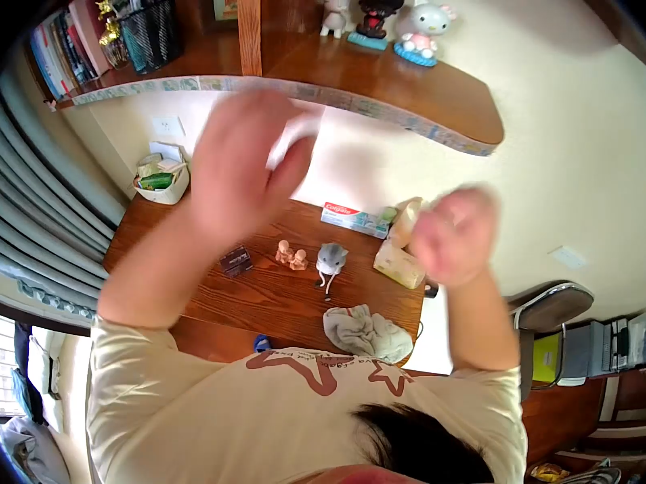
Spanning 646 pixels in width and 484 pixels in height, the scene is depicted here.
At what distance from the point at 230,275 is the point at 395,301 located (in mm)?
477

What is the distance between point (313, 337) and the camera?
2.078 feet

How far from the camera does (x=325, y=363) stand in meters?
0.329

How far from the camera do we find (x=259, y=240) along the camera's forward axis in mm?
721

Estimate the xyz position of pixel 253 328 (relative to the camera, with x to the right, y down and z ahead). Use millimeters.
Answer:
(-192, 233, 625)

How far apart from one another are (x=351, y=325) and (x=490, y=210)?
19.91 inches

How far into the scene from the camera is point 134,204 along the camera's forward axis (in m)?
0.719

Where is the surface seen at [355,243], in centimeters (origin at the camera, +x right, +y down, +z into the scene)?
(9.8, 0.5, 74.4)

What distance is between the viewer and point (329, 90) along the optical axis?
0.655ft

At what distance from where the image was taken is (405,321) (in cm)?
66.6

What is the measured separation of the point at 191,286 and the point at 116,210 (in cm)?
84.9

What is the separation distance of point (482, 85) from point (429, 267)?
0.300 metres

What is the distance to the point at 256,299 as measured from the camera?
642 millimetres

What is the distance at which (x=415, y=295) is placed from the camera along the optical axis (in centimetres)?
68.8

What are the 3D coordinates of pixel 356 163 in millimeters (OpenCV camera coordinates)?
(80, -190, 572)

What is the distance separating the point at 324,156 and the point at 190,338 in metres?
1.294

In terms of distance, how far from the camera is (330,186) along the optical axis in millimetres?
716
